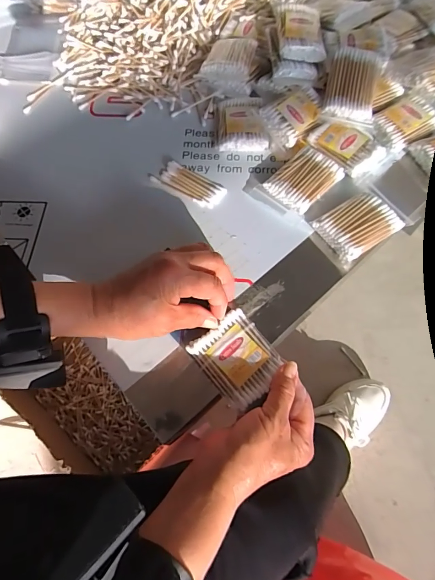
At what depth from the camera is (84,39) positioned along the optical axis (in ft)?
1.66

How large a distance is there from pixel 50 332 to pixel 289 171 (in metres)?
0.29

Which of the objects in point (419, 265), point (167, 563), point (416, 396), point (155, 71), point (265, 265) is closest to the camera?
point (167, 563)

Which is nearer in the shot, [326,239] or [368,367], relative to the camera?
[326,239]

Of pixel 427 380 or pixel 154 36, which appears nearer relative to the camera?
pixel 154 36

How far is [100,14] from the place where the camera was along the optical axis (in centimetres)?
53.0

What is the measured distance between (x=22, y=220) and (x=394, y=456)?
751 millimetres

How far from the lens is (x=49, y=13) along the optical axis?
55.0 centimetres

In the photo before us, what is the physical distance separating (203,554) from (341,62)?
49.8cm

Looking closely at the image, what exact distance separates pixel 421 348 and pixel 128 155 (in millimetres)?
729

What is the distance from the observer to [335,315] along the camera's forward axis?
0.84 metres

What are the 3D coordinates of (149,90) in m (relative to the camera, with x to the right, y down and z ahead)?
(-0.087, -0.256, 0.466)

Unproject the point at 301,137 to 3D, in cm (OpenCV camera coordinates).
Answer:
(9.9, -17.9, 42.7)

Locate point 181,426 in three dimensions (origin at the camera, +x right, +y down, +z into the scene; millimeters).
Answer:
(-31, 118, 315)

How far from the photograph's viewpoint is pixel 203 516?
242mm

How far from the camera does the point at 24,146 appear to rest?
458mm

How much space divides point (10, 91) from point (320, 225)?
449 millimetres

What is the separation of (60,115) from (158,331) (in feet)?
1.15

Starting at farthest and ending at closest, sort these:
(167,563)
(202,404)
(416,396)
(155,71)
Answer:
(416,396) → (155,71) → (202,404) → (167,563)

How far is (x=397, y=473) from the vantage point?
687 millimetres

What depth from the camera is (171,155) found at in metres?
0.43

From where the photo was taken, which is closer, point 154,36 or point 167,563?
point 167,563

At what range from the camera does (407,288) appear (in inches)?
33.12
